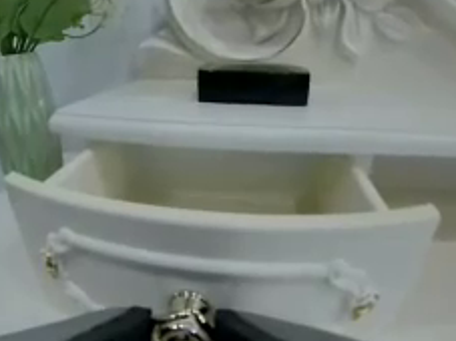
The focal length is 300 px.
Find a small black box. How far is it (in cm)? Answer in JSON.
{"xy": [248, 83], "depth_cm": 17.0}
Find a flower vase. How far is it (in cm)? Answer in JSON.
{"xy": [19, 99], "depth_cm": 21.5}
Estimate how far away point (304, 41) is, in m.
0.235
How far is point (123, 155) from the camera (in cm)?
17.6
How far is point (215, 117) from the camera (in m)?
0.156
